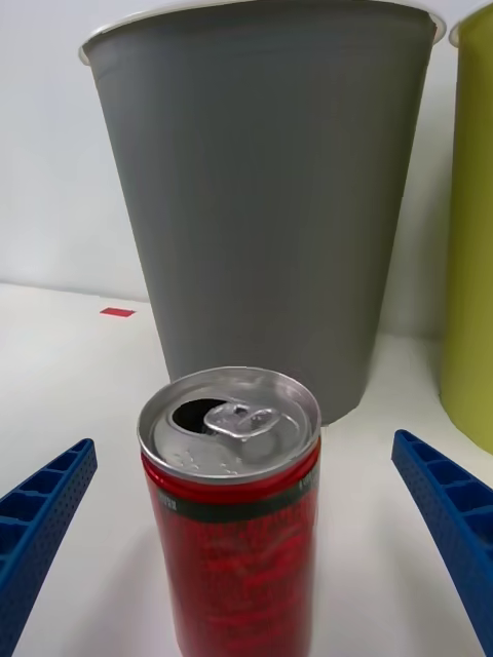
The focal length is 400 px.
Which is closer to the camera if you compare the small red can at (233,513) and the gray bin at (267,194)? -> The small red can is nearer.
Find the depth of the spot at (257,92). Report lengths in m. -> Close to 0.168 meters.
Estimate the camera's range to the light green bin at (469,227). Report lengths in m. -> About 0.218 meters.
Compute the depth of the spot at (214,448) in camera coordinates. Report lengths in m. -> Looks like 0.104 meters.
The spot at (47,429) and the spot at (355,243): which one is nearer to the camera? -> The nearer one is the spot at (355,243).
